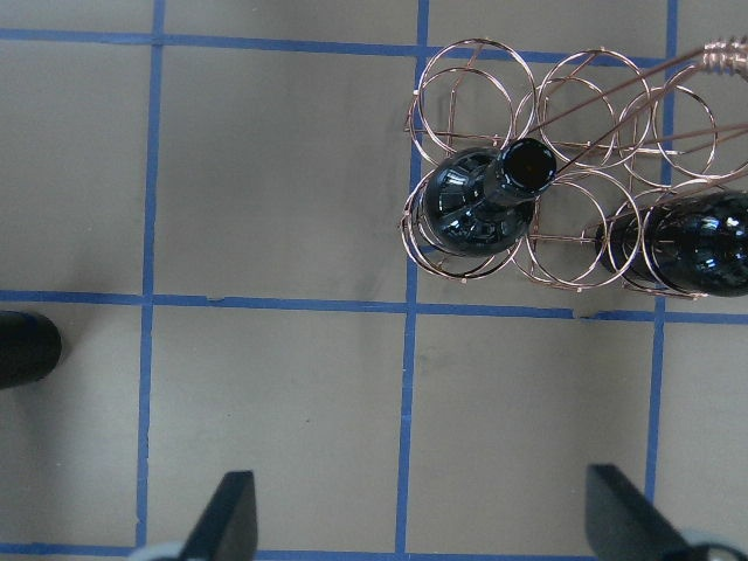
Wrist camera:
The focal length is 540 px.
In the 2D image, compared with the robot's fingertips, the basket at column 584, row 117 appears higher.
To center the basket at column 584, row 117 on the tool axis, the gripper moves 0.18 m right and 0.18 m up.
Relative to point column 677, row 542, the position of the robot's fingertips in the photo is higher.
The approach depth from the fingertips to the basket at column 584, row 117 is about 0.36 m.
